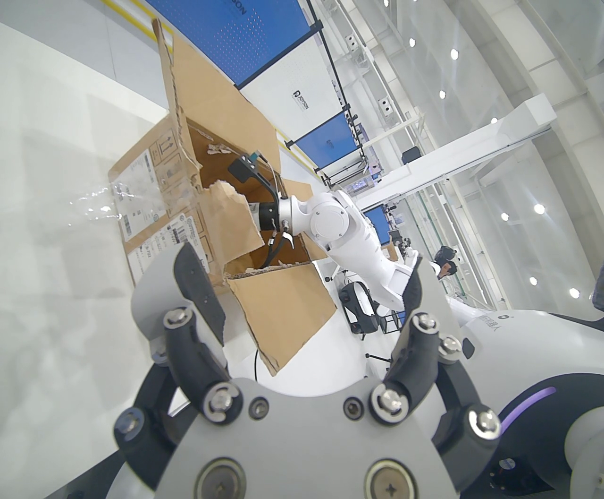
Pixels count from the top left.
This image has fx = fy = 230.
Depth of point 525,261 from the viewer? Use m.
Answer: approx. 5.390 meters
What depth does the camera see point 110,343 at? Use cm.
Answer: approx. 26.7 centimeters
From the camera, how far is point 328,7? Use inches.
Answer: approx. 183.4 inches
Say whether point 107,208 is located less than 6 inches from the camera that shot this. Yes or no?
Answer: no
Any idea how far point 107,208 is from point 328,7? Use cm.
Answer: approx. 688.9 centimeters
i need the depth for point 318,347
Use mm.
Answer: approx. 2134 millimeters
